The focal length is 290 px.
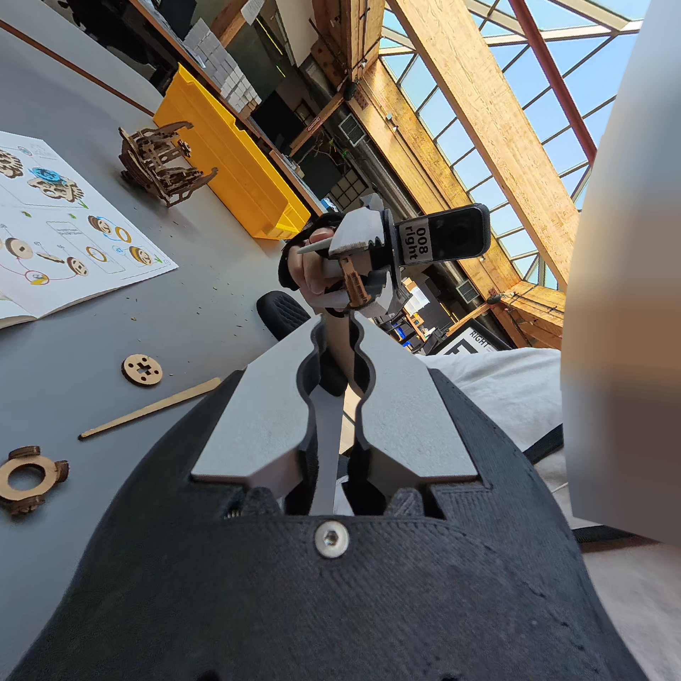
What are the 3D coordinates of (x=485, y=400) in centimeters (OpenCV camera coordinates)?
(17.2, 7.1, 34.0)

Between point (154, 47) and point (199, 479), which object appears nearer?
point (199, 479)

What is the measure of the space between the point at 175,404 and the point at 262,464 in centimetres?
15.9

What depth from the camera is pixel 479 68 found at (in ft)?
11.435

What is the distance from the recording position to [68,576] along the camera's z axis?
11.0 centimetres

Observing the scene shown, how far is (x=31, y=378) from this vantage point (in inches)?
5.44

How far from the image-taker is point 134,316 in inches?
8.33

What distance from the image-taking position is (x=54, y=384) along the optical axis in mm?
144

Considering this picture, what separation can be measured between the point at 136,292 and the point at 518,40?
6726mm

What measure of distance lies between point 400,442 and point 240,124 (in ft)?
13.547

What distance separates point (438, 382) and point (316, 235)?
0.159 m

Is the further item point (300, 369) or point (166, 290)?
point (166, 290)

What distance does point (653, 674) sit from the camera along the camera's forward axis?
0.477ft

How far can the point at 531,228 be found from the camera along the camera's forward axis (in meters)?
4.072

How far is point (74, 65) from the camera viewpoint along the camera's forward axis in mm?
395

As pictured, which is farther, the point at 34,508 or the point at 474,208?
the point at 474,208

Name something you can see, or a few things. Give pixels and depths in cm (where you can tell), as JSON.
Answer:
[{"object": "thin stick", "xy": [147, 409], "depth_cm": 17.2}, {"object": "open instruction booklet", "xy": [73, 236], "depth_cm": 20.9}, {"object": "wooden disc", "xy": [142, 369], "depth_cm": 19.0}, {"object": "partly built model", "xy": [162, 162], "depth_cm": 31.6}, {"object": "ring assembly", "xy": [27, 479]}]

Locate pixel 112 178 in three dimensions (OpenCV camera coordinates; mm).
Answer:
(-240, -170, 300)
